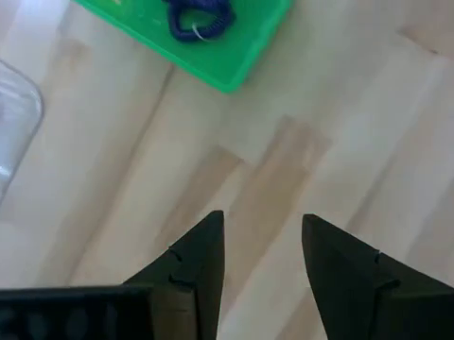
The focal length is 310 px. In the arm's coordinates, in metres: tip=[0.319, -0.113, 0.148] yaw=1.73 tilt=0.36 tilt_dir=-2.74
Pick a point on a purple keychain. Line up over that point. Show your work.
Purple keychain: pixel (200, 14)
Spot straight below the gripper: (268, 194)
Gap right in the picture ≈ -0.057 m
Gap up in the picture ≈ 0.154 m
Picture right, in the arm's axes = (cos(yaw), sin(yaw)) = (cos(1.73), sin(1.73)) = (-0.159, 0.987)
Picture up, in the arm's axes = (-sin(yaw), cos(yaw)) = (-0.987, -0.159)
Move = gap right × picture right + gap up × picture up = -0.057 × (-0.159, 0.987) + 0.154 × (-0.987, -0.159) = (-0.143, -0.081) m
Target = tip + move = (0.319, -0.113) + (-0.143, -0.081) = (0.176, -0.194) m
Length of the move = √((-0.143)² + (-0.081)²) = 0.164 m
Already lined up (within 0.02 m)? 0.164 ≥ 0.02, so no
